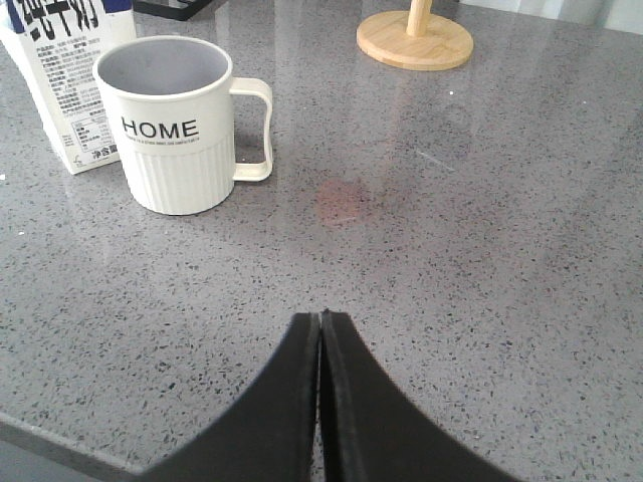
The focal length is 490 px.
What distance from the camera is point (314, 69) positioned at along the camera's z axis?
0.51 meters

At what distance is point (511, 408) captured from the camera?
253mm

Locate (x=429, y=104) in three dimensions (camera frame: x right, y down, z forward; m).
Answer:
(0.106, -0.119, 0.474)

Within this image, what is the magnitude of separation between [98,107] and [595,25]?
0.61m

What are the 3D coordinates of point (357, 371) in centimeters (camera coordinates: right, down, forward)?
(0.7, 2.4, 8.4)

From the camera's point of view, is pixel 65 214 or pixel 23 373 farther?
pixel 65 214

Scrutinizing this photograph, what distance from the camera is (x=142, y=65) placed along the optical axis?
33.4 cm

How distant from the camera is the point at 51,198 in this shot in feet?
1.14

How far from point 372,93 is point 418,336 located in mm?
278

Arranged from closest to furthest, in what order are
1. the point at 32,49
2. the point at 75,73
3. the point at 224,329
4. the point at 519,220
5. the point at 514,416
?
the point at 514,416 → the point at 224,329 → the point at 32,49 → the point at 75,73 → the point at 519,220

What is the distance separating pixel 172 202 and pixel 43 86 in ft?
0.35

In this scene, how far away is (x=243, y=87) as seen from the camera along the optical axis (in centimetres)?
31.1

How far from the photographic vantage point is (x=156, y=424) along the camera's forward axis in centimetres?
23.8

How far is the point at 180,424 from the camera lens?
0.24 metres

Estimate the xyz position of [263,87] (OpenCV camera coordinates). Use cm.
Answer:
(-3.5, -9.0, 31.7)

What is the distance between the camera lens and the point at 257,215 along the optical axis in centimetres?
34.9

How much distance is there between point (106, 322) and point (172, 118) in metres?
0.12

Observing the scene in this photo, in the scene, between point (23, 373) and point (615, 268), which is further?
point (615, 268)

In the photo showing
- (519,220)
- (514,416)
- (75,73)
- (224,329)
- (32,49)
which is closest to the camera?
(514,416)

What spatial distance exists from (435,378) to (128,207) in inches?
9.09

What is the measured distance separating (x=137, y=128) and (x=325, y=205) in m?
0.14

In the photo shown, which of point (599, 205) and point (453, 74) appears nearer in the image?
point (599, 205)

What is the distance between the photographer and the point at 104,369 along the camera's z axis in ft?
0.84
